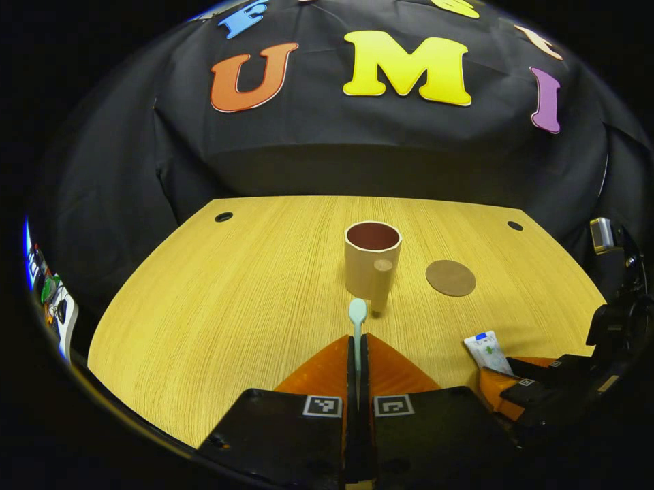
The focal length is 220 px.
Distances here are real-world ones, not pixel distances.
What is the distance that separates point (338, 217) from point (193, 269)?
33.2 cm

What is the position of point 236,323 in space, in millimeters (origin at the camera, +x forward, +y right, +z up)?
(255, -125, -117)

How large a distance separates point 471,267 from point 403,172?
338 millimetres

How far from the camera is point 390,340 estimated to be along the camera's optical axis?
225mm

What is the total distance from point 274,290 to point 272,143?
17.49 inches

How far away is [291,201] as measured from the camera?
575mm

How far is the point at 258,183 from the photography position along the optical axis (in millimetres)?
597

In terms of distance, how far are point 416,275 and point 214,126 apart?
69.9 centimetres

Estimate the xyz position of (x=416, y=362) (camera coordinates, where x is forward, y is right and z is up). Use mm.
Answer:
(194, 95, -152)

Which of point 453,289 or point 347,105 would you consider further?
point 347,105

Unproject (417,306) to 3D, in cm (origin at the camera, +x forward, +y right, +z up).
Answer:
(26.3, 12.1, -9.6)

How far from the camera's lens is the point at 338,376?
91 mm

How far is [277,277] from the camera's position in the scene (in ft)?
1.08

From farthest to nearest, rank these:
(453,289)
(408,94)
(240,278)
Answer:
(408,94) → (240,278) → (453,289)

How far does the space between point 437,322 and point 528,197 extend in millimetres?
640

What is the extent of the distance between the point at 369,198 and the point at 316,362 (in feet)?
1.74

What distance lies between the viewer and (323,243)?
40.0 cm

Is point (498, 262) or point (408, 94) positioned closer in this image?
point (498, 262)

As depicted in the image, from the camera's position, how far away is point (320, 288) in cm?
30.6

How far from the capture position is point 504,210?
49.3 centimetres

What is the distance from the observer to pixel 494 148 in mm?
399

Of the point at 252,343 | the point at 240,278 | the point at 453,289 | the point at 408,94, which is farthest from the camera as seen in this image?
the point at 408,94
